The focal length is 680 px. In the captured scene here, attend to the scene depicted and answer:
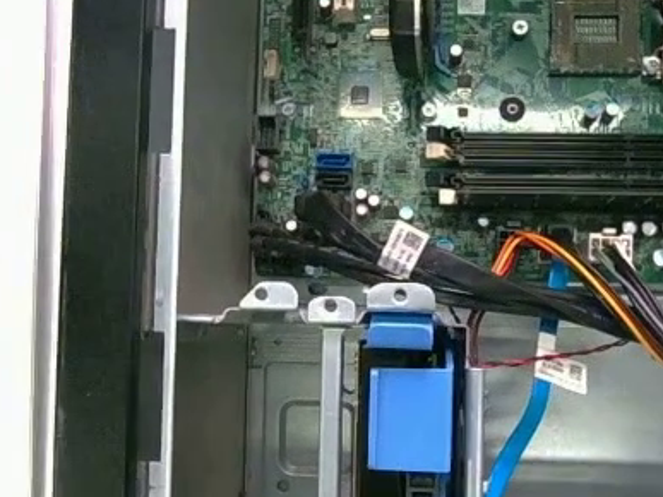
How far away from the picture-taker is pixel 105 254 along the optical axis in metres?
0.169

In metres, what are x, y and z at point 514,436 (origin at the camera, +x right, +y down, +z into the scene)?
(0.069, 0.071, 0.249)

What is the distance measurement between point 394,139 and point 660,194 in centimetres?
12.0

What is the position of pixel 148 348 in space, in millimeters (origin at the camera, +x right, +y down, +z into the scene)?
(-44, 25, 169)

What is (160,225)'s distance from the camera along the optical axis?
0.174 m

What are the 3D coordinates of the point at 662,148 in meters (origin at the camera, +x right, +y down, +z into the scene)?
(0.148, -0.045, 0.296)

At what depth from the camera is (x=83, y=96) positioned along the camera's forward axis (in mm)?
173

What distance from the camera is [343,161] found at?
31.6 centimetres

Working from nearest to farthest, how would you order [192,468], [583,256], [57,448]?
[57,448] → [192,468] → [583,256]

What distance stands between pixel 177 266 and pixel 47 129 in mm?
234

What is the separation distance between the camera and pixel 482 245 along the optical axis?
309 millimetres

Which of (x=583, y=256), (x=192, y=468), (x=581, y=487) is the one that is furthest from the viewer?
(x=581, y=487)

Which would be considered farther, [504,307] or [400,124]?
[400,124]

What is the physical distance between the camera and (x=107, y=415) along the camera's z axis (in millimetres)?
164

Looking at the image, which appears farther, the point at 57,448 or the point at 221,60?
the point at 221,60

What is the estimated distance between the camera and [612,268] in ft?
0.860

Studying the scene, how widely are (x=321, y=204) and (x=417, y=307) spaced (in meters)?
0.110

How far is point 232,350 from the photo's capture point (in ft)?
0.995

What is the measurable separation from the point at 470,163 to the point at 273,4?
12.3 centimetres

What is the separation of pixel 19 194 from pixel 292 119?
0.152 m

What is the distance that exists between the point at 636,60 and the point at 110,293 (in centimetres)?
25.6

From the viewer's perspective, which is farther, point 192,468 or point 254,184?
point 254,184

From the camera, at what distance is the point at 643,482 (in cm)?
30.4
